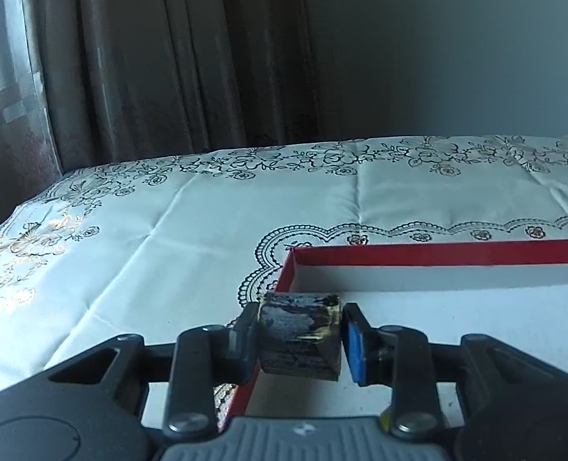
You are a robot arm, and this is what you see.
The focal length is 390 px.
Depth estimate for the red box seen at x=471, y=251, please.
0.229 m
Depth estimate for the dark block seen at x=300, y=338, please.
0.126 m
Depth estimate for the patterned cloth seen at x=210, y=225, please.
0.366 m
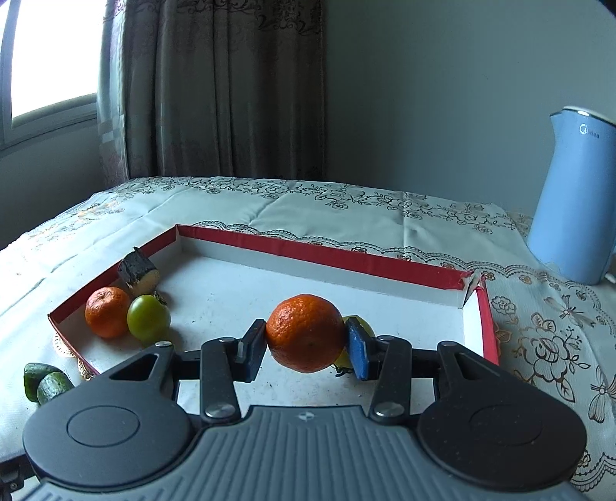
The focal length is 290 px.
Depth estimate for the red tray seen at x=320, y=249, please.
0.259 m
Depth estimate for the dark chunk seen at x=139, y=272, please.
0.223 m
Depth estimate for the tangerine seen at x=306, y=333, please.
0.118 m
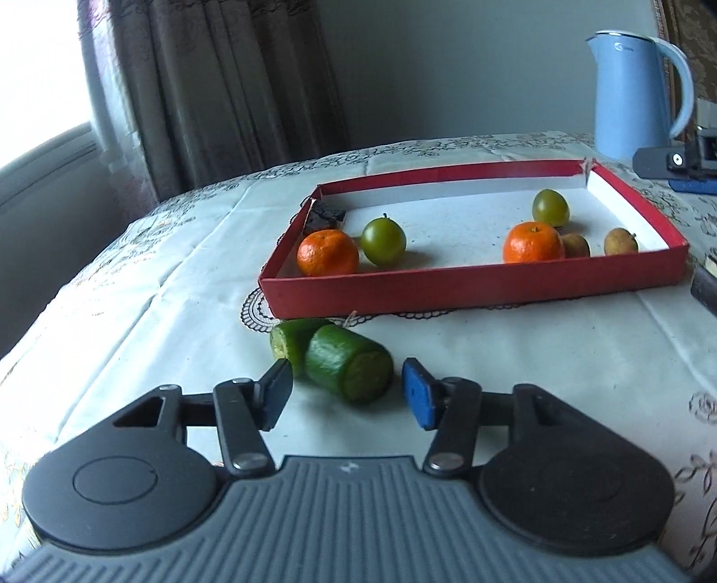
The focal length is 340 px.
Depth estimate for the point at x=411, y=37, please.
0.944 m
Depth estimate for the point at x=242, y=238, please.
0.363 m
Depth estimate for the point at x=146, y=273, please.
0.352 m
